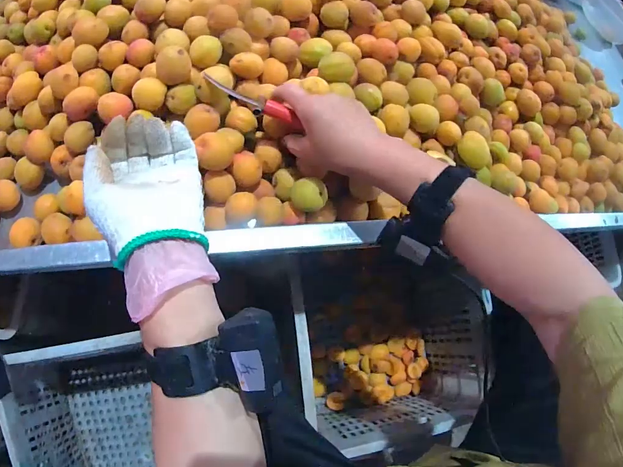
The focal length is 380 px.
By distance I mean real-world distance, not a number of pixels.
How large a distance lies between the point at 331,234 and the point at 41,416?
653mm

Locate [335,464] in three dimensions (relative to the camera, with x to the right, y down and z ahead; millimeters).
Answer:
(34, 252, 358)

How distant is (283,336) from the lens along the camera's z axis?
546mm

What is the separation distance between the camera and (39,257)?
0.33m

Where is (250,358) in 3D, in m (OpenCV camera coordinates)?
(-0.038, 0.080, 0.230)

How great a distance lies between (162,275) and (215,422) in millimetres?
111

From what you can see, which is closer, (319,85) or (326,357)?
(319,85)

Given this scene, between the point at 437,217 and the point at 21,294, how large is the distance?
2.007ft

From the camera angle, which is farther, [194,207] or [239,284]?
[239,284]

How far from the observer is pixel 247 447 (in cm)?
24.7

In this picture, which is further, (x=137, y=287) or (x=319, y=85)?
(x=319, y=85)

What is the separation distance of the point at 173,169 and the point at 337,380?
63.4cm

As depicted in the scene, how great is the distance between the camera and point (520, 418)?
16.08 inches

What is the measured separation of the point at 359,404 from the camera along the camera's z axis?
76.4 centimetres

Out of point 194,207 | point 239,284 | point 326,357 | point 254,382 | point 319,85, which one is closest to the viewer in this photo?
point 254,382

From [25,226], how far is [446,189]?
0.45 meters

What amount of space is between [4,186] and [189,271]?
0.33 m

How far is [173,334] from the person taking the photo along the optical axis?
235 mm

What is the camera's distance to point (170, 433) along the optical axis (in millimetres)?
234

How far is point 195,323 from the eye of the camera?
24.4 centimetres

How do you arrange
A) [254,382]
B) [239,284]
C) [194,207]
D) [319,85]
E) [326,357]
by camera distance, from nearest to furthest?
[254,382]
[194,207]
[319,85]
[239,284]
[326,357]

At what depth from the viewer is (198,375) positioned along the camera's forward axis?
0.24 m

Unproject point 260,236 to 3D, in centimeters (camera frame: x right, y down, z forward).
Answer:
(-5.5, 0.3, 40.1)
